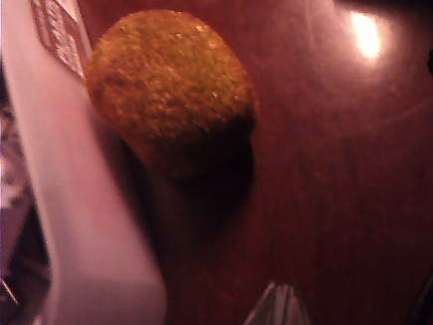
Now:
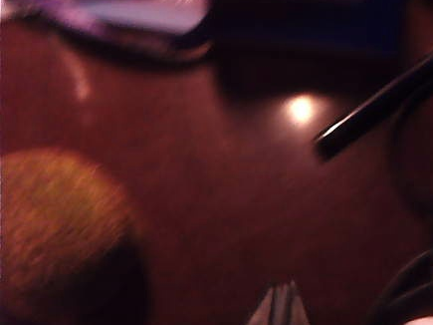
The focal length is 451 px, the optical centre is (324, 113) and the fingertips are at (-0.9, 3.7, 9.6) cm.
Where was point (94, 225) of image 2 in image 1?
[224, 90]
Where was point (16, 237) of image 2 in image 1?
[153, 85]
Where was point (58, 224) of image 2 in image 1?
[192, 82]
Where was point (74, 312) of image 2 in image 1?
[194, 168]
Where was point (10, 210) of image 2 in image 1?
[148, 60]
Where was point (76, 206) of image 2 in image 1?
[209, 68]
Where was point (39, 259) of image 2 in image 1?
[173, 111]
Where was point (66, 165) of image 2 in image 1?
[200, 28]
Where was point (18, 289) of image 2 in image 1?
[151, 134]
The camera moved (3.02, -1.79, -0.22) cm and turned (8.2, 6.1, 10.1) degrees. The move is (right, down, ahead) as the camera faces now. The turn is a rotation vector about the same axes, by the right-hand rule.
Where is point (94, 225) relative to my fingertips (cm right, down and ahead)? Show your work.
In image 1: (224, 90)
Lens distortion: small
Corrected for the turn = (224, 90) rotated by (-8.2, -6.1, -10.1) degrees = (175, 178)
Disparity in x = 175 - 94 = 81 px
Pixels from centre = 175 - 324 = -149 px
Depth = (focal length × move right - pixels from centre × move ahead) / disparity = (451 × 3.02 - (-149) × (-0.22)) / 81 = (1362.02 - 32.78) / 81 = 1329.24 / 81 = 16.4 cm
Right of the camera = (x - centre x) × depth / focal length = (94 - 324) × 16.4 / 451 = -8.4 cm
Down from the camera = (y - centre y) × depth / focal length = (225 - 113) × 16.4 / 451 = 4.1 cm
Offset = (right, down, depth) - fingertips = (-8.4, 4.1, 16.4) - (-0.9, 3.7, 9.6) = (-7.5, 0.4, 6.8) cm
Would closing now pinch that exact spot? no
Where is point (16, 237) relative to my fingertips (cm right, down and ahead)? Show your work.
In image 1: (153, 85)
Lens distortion: small
Corrected for the turn = (153, 85) rotated by (-8.2, -6.1, -10.1) degrees = (98, 186)
Disparity in x = 98 - 16 = 82 px
Pixels from centre = 98 - 324 = -226 px
Depth = (focal length × move right - pixels from centre × move ahead) / disparity = (451 × 3.02 - (-226) × (-0.22)) / 82 = (1362.02 - 49.72) / 82 = 1312.3 / 82 = 16.0 cm
Right of the camera = (x - centre x) × depth / focal length = (16 - 324) × 16.0 / 451 = -10.9 cm
Down from the camera = (y - centre y) × depth / focal length = (237 - 113) × 16.0 / 451 = 4.4 cm
Offset = (right, down, depth) - fingertips = (-10.9, 4.4, 16.0) - (-0.9, 3.7, 9.6) = (-10.0, 0.7, 6.4) cm
Would closing now pinch that exact spot? no
